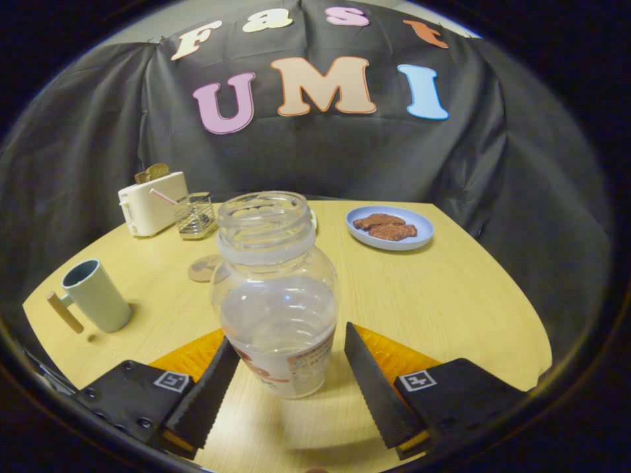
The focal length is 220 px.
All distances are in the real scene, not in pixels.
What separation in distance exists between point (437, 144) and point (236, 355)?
809 mm

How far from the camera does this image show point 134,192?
0.414 m

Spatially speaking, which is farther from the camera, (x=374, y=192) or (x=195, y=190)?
(x=195, y=190)

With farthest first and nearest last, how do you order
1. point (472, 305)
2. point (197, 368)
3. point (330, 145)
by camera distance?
point (330, 145), point (472, 305), point (197, 368)

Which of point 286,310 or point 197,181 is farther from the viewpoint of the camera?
point 197,181

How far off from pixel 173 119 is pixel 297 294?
1.109 meters

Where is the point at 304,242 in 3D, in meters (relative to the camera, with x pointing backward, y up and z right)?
(-0.087, -0.003, -0.004)

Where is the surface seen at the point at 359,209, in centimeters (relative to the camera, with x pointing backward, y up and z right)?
(-49.9, 7.2, 10.3)

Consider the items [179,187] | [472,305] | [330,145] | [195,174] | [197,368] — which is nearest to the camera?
[197,368]

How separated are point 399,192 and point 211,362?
763 millimetres

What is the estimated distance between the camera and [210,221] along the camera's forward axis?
49.1cm

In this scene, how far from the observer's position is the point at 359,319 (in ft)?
0.818

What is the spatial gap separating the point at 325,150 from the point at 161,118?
2.769 feet

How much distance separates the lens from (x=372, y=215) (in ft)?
1.604

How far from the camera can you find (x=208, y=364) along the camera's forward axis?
82 millimetres

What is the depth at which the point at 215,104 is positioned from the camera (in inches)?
25.39

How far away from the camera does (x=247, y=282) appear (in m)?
0.088

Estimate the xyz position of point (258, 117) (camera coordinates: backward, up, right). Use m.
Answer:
(-0.660, 0.508, -0.199)

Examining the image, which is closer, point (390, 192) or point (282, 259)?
point (282, 259)

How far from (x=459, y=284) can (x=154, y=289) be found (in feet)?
1.698

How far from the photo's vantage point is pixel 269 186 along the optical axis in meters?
0.804

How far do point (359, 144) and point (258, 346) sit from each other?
0.728 meters

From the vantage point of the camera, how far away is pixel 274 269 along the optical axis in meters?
0.086
